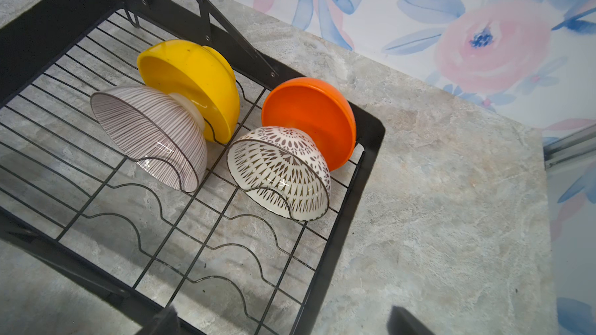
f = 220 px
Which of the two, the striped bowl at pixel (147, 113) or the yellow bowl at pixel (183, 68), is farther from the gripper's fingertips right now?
yellow bowl

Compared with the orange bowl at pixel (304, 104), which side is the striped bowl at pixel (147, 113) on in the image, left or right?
left

